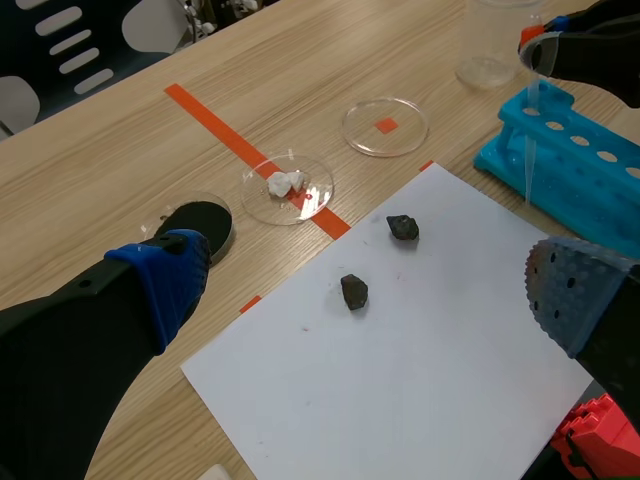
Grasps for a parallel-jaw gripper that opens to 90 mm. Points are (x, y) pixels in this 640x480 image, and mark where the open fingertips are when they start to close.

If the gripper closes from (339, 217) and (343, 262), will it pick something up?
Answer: No

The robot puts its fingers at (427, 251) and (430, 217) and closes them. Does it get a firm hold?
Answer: No

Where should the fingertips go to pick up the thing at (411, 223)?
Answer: [[397, 207], [408, 260]]

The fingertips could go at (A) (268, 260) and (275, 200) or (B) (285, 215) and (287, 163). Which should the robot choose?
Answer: B

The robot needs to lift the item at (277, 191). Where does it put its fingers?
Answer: [[285, 171], [287, 206]]

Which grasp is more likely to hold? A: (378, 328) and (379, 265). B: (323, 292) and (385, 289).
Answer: B

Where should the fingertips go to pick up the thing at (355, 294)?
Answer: [[329, 296], [380, 292]]

